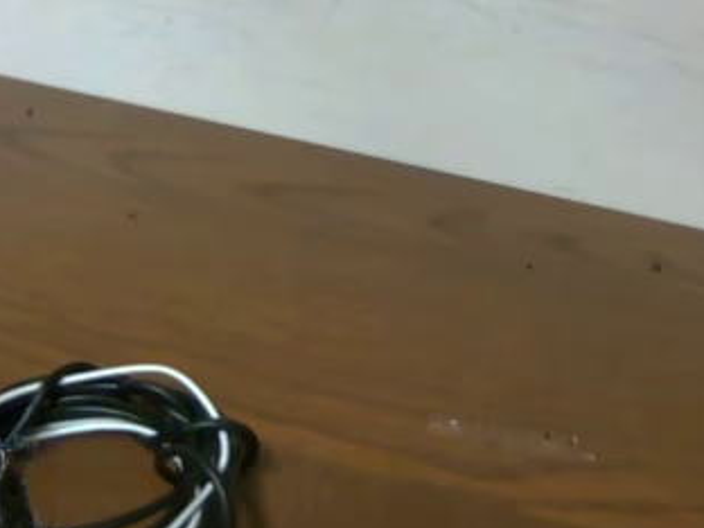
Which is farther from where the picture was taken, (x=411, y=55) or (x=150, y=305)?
(x=411, y=55)

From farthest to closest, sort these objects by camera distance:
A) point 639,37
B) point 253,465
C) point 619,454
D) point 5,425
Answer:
point 639,37 → point 619,454 → point 253,465 → point 5,425

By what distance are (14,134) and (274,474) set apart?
397mm

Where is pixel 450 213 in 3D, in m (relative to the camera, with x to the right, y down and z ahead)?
(0.076, -0.039, 0.563)

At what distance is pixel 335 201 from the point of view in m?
0.553

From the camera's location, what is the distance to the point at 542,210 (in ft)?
1.935

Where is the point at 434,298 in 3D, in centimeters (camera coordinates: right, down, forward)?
(5.2, 2.2, 45.7)

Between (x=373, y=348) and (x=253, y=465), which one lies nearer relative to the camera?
(x=253, y=465)

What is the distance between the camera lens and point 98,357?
375 millimetres

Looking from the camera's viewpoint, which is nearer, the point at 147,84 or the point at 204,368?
the point at 204,368

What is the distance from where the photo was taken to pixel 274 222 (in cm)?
51.4

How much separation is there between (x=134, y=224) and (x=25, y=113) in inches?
8.16

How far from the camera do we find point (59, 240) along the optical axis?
46.3 centimetres

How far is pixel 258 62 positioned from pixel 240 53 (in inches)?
0.65

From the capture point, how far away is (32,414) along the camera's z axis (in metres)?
0.300

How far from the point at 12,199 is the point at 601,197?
17.88 inches

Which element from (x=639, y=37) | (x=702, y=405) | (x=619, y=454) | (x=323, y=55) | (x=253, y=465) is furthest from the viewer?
(x=323, y=55)

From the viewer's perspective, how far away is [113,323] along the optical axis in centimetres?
40.0

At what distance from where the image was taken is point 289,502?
313 mm

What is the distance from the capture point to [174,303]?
42.0cm

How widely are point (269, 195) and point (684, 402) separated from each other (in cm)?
31.6

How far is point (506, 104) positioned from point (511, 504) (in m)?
0.359

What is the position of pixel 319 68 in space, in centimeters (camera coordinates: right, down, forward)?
(-2.6, -16.0, 60.1)
